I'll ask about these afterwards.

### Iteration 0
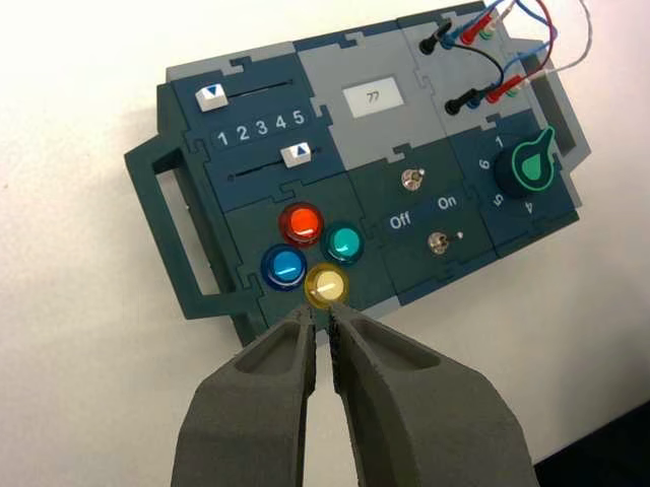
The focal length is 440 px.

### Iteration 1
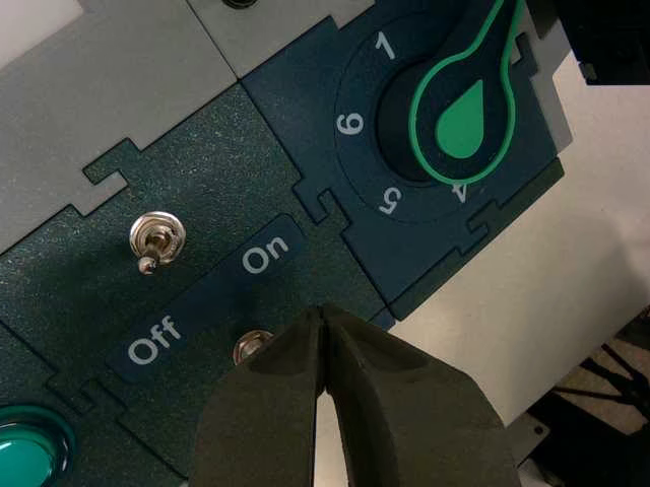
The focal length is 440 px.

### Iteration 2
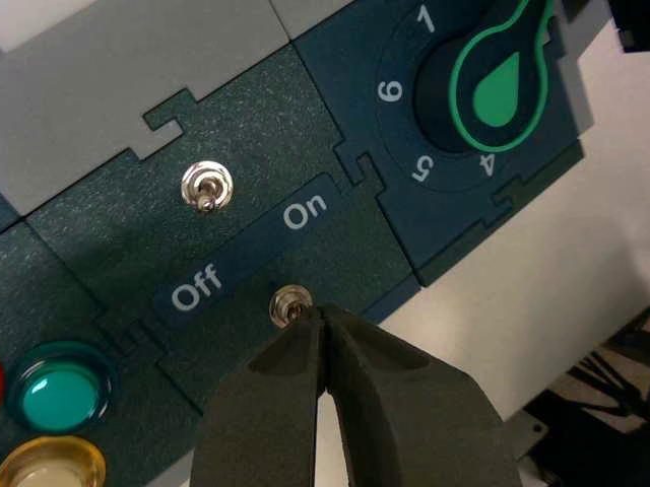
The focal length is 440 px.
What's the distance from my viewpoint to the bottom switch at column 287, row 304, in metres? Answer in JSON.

{"value_m": 0.162}

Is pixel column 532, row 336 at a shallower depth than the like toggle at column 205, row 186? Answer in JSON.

{"value": false}

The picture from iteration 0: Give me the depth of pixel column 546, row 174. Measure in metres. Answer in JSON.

{"value_m": 0.379}

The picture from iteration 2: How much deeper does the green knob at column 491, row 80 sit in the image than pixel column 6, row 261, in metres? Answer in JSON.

{"value_m": 0.032}

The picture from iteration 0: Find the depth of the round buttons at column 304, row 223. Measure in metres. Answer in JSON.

{"value_m": 0.309}

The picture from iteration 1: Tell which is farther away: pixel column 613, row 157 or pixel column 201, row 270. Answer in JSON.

{"value": "pixel column 613, row 157"}

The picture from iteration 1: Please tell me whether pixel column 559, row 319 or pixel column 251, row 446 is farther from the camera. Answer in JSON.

{"value": "pixel column 559, row 319"}

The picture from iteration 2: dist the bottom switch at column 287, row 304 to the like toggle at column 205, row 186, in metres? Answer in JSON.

{"value_m": 0.053}

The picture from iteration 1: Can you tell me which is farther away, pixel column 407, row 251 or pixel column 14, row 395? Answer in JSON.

{"value": "pixel column 407, row 251"}

